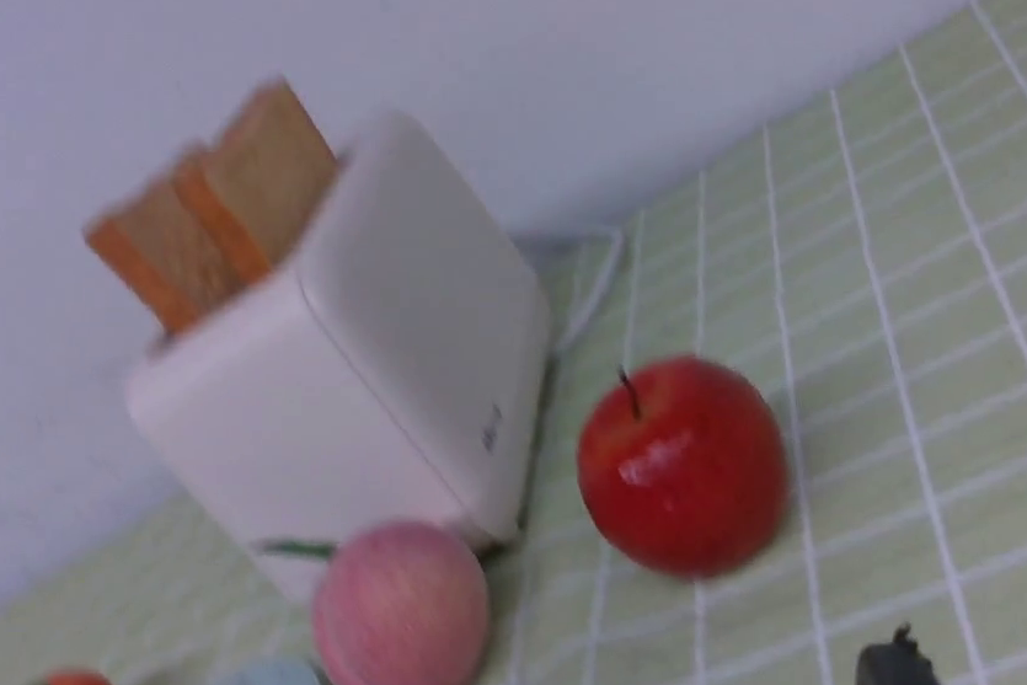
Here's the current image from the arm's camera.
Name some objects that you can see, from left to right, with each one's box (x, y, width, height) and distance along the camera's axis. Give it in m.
bread slice: [85, 145, 160, 191]; 0.491 m
white toaster: [125, 113, 427, 488]; 0.488 m
bread slice: [175, 80, 162, 205]; 0.491 m
red apple: [577, 355, 211, 223]; 0.401 m

